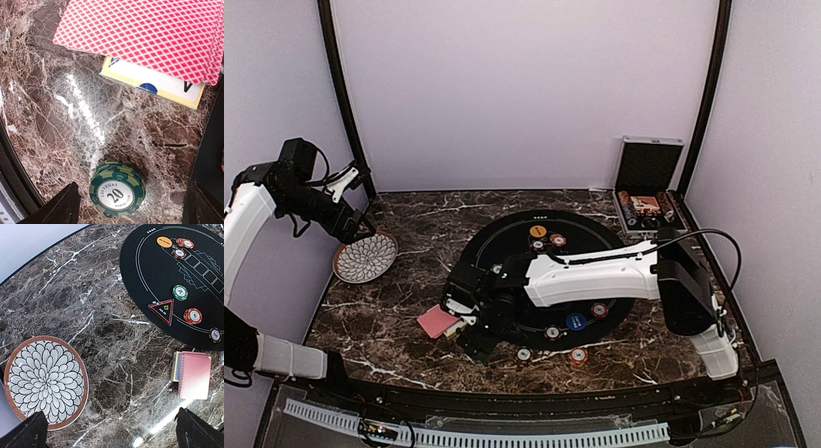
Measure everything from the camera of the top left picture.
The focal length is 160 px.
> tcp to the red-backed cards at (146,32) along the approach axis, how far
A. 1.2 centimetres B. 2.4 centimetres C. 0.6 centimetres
B.
